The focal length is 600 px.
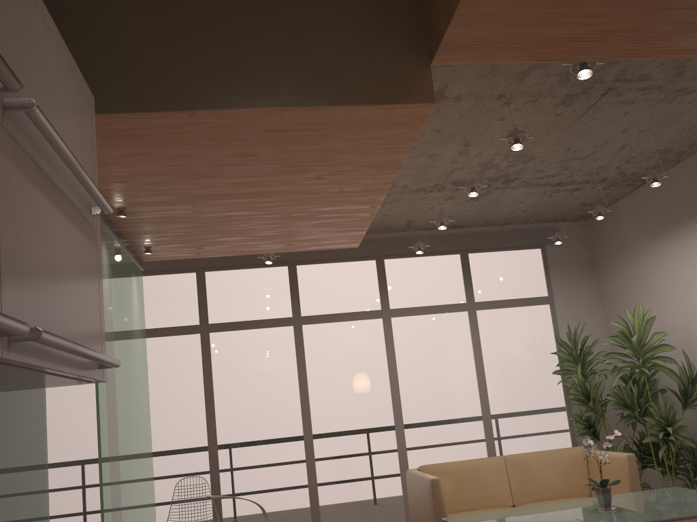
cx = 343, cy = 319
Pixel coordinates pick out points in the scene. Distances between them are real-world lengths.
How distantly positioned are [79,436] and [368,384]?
310 cm

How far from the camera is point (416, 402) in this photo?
6.75m

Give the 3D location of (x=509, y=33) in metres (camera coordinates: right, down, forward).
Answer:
(0.65, -1.12, 2.36)

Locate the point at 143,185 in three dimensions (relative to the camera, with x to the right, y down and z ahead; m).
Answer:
(-1.01, -0.67, 3.02)

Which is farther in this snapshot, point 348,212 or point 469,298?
point 469,298

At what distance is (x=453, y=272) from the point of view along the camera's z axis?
706 cm

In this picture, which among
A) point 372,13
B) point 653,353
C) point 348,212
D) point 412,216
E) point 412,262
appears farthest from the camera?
point 412,262

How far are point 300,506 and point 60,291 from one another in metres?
5.63

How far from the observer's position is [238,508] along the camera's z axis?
6326 millimetres

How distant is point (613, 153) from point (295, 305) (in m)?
3.52

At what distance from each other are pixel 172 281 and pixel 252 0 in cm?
452

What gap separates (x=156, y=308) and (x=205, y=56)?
452 centimetres

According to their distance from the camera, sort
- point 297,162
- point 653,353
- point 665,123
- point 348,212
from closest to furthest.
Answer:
point 297,162 → point 348,212 → point 665,123 → point 653,353

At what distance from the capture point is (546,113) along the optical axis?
441cm

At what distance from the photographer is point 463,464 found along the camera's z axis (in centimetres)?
548

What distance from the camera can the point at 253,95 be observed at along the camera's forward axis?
7.86ft

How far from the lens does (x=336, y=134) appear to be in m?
2.68

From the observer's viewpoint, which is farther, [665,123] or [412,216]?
[412,216]

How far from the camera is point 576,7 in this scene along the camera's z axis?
2.24 metres

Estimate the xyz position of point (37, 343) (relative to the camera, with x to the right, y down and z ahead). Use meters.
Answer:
(-0.52, 0.04, 1.02)

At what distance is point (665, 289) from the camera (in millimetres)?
6088

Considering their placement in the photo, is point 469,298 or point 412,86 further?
point 469,298

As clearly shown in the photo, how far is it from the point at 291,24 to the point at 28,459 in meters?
1.92
